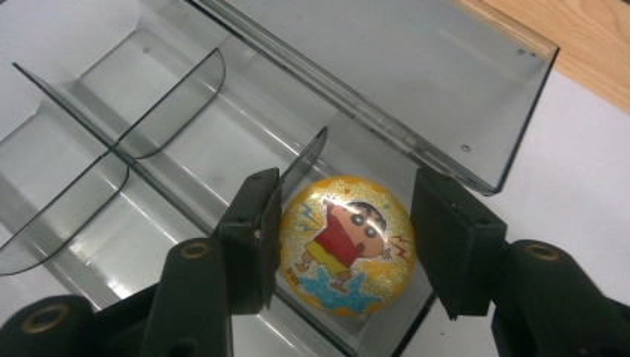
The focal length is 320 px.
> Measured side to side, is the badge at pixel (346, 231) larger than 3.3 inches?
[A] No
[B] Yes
A
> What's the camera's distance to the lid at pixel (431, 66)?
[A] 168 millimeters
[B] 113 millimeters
A
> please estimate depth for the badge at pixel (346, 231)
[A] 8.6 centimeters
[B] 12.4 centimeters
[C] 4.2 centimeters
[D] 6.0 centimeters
A
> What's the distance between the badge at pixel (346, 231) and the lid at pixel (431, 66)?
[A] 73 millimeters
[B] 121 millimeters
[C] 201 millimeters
B
